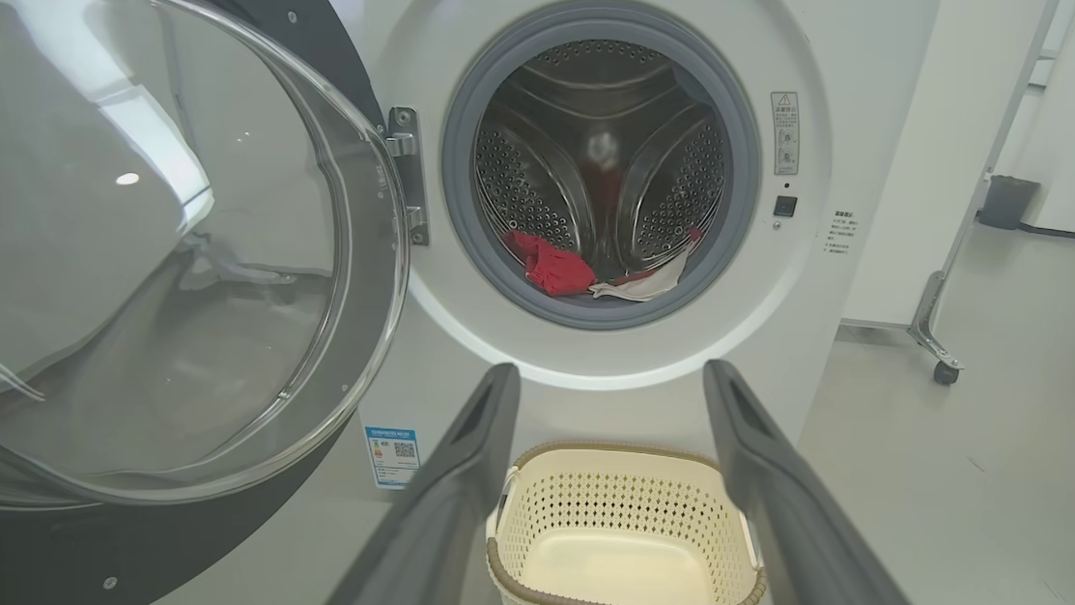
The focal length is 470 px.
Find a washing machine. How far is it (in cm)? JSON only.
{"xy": [291, 126], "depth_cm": 29.8}
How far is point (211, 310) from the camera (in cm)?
28.1
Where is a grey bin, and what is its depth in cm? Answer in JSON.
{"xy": [1012, 191], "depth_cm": 257.0}
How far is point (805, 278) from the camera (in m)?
0.50
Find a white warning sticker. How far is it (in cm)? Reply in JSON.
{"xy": [390, 443], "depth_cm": 60.5}
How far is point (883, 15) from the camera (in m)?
0.40
